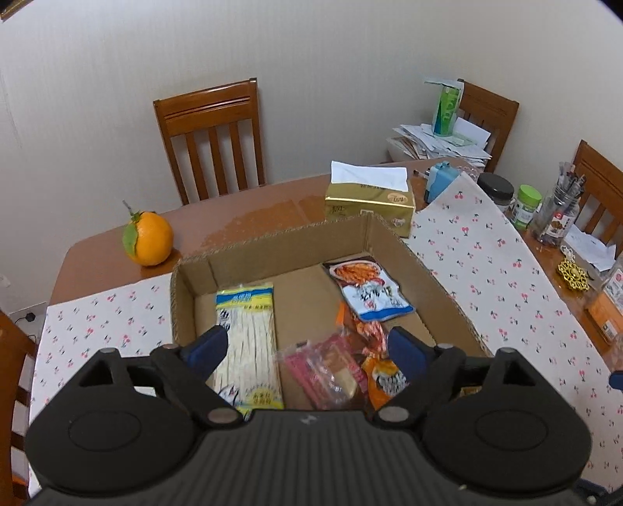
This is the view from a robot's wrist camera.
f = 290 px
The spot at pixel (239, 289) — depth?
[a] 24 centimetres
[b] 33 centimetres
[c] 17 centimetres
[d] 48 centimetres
b
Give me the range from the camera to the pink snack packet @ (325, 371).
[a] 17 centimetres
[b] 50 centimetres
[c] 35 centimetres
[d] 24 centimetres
d
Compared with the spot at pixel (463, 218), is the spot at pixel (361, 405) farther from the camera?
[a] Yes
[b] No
b
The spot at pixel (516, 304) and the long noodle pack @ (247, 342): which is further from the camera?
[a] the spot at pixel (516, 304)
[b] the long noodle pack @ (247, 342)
a
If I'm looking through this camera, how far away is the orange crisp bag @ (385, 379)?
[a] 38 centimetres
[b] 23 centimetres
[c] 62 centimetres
b
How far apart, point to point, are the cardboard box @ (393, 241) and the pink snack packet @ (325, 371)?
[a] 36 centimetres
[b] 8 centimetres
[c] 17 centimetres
c
